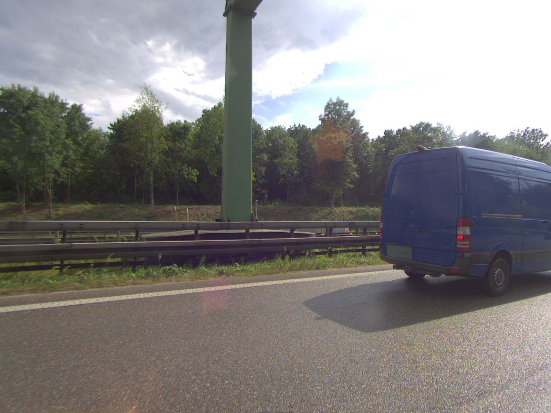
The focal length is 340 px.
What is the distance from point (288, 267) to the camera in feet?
27.0

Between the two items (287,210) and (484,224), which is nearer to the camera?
(484,224)

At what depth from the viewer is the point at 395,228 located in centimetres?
611

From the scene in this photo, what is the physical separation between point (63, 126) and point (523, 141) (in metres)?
81.5

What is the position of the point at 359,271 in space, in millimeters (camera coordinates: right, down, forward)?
(1986, 1470, 7943)

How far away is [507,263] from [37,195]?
67.6m

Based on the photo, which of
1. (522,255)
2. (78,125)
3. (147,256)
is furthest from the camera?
(78,125)

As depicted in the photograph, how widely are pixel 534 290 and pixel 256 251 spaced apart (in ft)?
19.9

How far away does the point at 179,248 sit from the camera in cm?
752

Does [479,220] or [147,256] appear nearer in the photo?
[479,220]

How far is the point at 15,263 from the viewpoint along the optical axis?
23.3ft

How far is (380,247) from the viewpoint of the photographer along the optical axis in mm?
6409

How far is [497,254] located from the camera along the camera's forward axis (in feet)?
20.0

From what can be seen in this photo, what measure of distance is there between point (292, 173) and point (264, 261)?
5078cm

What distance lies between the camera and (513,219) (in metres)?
6.28

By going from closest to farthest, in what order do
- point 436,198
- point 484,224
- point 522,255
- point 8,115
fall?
point 436,198 < point 484,224 < point 522,255 < point 8,115

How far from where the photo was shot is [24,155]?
4125cm

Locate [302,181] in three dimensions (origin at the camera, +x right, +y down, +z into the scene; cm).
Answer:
(556, -481, 6810)

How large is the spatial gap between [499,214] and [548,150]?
255ft

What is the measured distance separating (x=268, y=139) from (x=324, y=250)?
5732cm

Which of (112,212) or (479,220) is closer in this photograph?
(479,220)

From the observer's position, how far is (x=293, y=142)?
5999 cm

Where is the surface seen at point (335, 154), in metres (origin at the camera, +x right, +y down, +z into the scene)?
(8.87, -7.37, 49.94)
